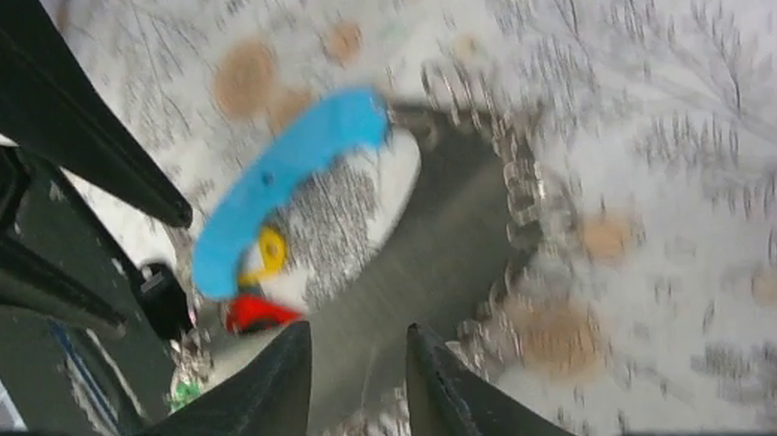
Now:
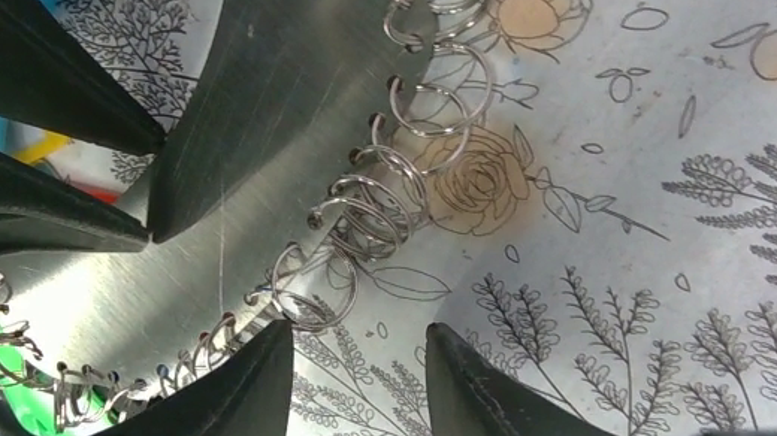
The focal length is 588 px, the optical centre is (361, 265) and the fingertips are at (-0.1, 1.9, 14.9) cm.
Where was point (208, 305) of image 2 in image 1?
[353, 399]
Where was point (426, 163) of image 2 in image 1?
[524, 323]
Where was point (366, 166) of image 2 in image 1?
[483, 319]
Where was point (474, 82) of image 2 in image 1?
[562, 274]
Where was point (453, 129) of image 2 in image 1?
[545, 302]
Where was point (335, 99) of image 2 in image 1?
[467, 272]
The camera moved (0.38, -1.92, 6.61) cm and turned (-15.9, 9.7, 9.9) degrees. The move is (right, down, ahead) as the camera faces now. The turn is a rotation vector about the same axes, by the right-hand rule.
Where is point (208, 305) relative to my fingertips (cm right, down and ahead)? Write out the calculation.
Same point in image 1: (353, 399)
Lens distortion: small
Without the rotation = (353, 399) rotated by (15.9, -9.7, -9.9) degrees = (263, 243)
Disparity in y = 243 - 305 = -62 px
Pixels from centre = 243 - 265 = -22 px
Depth = (focal length * move down - pixels from centre * move ahead) / disparity = (588 * (-1.92) - (-22) * 6.61) / (-62) = (-1128.96 - (-145.42)) / (-62) = -983.54 / (-62) = 15.9 cm
Right of the camera = (x - centre x) * depth / focal length = (208 - 361) * 15.9 / 588 = -4.1 cm
Down from the camera = (y - centre y) * depth / focal length = (305 - 265) * 15.9 / 588 = 1.1 cm
From the fingertips = (right, down, depth) - fingertips = (-4.1, 1.1, 15.9) - (-0.1, 1.9, 14.9) = (-4.0, -0.8, 1.0) cm
Would closing now pinch that exact spot? maybe
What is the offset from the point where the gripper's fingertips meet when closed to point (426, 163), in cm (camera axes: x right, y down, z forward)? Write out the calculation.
Same point in image 1: (524, 323)
Lens distortion: small
Without the rotation = (524, 323) rotated by (15.9, -9.7, -9.9) degrees = (416, 140)
Disparity in y = 140 - 163 = -23 px
Pixels from centre = 140 - 265 = -125 px
Depth = (focal length * move down - pixels from centre * move ahead) / disparity = (588 * (-1.92) - (-125) * 6.61) / (-23) = (-1128.96 - (-826.25)) / (-23) = -302.71 / (-23) = 13.2 cm
Right of the camera = (x - centre x) * depth / focal length = (426 - 361) * 13.2 / 588 = 1.5 cm
Down from the camera = (y - centre y) * depth / focal length = (163 - 265) * 13.2 / 588 = -2.3 cm
From the fingertips = (right, down, depth) - fingertips = (1.5, -2.3, 13.2) - (-0.1, 1.9, 14.9) = (1.6, -4.2, -1.7) cm
Would closing now pinch that exact spot? no
